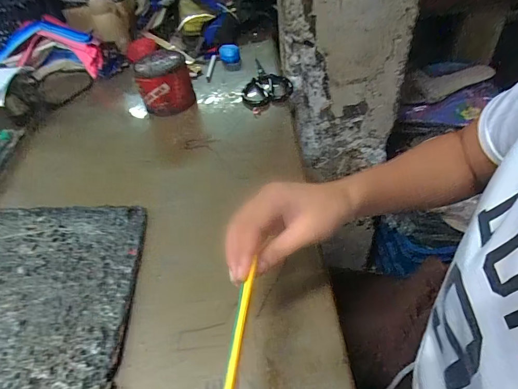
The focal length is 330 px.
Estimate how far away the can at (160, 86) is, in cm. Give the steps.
Opposite edges: (154, 51), (174, 114)
Real size across the view ≈ 13.1 cm
Size in pixels = √((174 − 154)² + (114 − 51)²) = 66 px
Distance = focal length × real size / size in pixels = 330 × 13.1 / 66 = 65.5 cm
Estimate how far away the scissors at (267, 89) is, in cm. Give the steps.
Opposite edges: (256, 58), (260, 113)
Real size across the view ≈ 11.3 cm
Size in pixels = √((260 − 256)² + (113 − 58)²) = 55 px
Distance = focal length × real size / size in pixels = 330 × 11.3 / 55 = 67.8 cm
